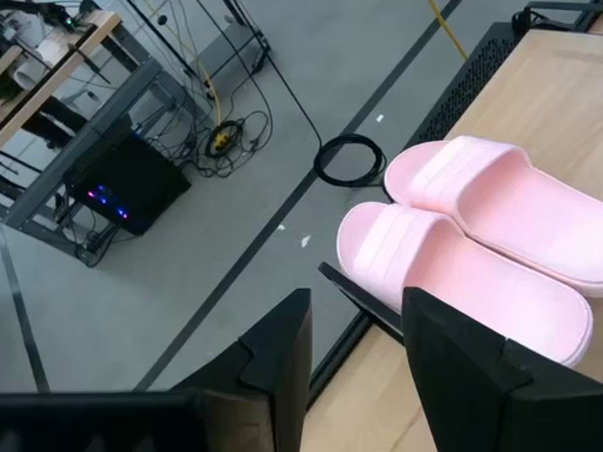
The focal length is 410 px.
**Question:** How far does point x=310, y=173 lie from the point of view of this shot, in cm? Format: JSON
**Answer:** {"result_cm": 204.8}

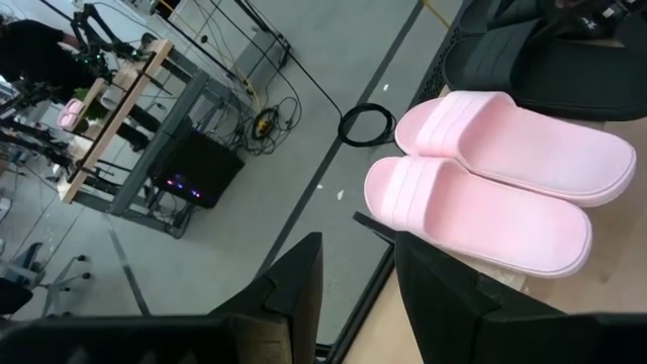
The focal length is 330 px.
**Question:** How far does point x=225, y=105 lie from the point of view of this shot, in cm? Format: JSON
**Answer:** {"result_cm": 273.6}

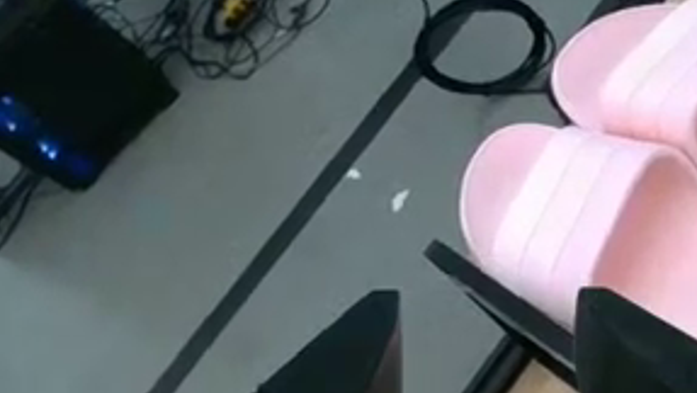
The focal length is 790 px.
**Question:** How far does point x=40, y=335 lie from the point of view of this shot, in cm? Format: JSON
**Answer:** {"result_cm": 236.2}

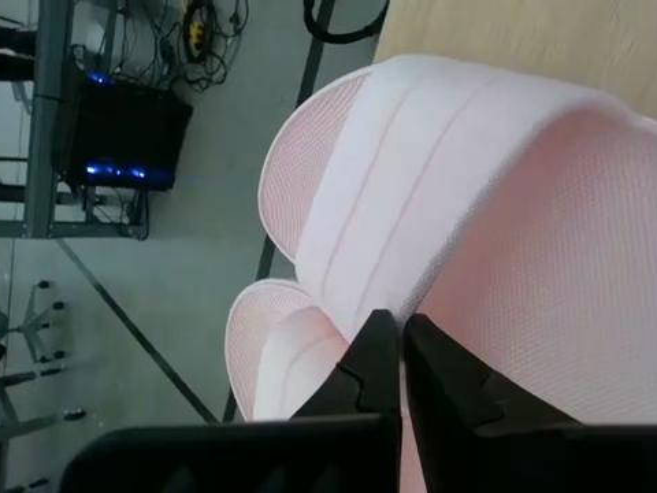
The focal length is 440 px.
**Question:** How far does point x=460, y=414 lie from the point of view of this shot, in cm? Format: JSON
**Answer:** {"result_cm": 6.1}

